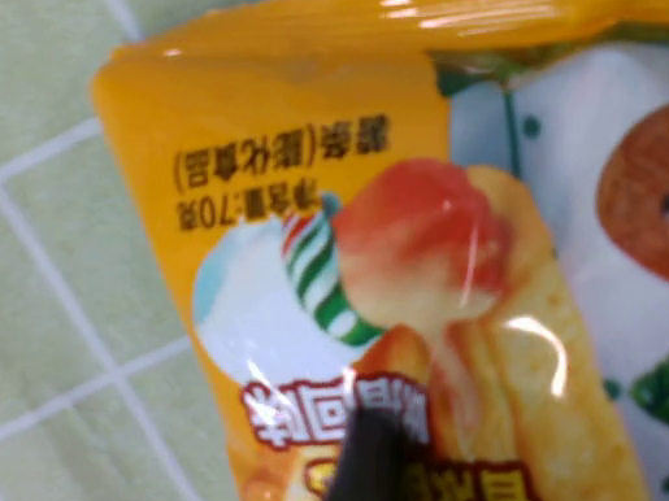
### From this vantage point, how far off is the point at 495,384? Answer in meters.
Approximately 0.10m.

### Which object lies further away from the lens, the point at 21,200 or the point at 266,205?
The point at 21,200.

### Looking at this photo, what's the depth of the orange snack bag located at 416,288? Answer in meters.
Approximately 0.11m.

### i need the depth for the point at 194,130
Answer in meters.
Approximately 0.12m.

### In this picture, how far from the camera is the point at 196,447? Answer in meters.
Approximately 0.19m.

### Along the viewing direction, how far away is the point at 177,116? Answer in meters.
Approximately 0.12m.

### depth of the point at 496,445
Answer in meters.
Approximately 0.10m.

